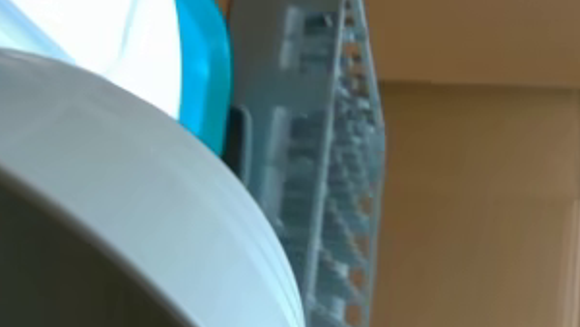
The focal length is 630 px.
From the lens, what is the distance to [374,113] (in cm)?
93.9

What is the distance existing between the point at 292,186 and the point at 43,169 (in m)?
0.46

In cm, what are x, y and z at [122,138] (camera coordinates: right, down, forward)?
(-2.2, -0.3, 8.4)

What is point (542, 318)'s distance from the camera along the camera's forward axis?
109.7 cm

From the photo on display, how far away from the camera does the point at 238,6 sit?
0.57 meters

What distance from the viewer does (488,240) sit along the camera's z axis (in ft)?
3.76

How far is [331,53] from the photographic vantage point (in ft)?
1.81

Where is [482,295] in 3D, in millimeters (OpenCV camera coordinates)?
(353, 241, 1122)

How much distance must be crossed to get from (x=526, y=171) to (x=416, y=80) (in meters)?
0.27

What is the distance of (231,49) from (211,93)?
0.199 feet

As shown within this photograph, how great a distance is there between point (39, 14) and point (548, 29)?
792 millimetres

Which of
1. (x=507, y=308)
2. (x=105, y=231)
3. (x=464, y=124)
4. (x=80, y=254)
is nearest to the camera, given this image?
(x=105, y=231)

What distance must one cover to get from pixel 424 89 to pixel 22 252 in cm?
116.5

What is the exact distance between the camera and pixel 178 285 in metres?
0.07

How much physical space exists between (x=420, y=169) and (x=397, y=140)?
0.07m

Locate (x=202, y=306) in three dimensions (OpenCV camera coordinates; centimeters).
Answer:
(-1.0, 1.6, 6.8)

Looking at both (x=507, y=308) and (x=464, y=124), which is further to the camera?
(x=464, y=124)

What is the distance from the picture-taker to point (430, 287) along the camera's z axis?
3.746ft

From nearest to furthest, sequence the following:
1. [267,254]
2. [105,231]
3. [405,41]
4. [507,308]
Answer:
[105,231] → [267,254] → [405,41] → [507,308]

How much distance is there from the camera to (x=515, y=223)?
3.763 ft

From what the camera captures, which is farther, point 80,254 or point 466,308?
point 466,308

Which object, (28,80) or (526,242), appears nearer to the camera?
(28,80)

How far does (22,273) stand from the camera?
131 millimetres
